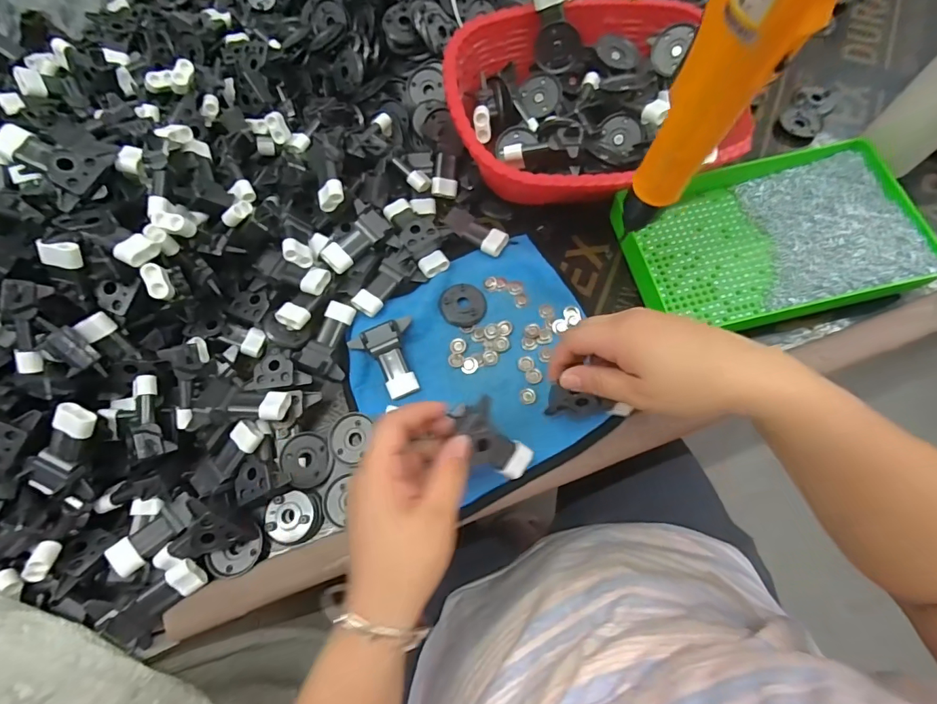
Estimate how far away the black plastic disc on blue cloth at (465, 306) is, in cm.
40.6
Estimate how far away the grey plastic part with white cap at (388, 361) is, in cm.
38.5
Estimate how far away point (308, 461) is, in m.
0.36
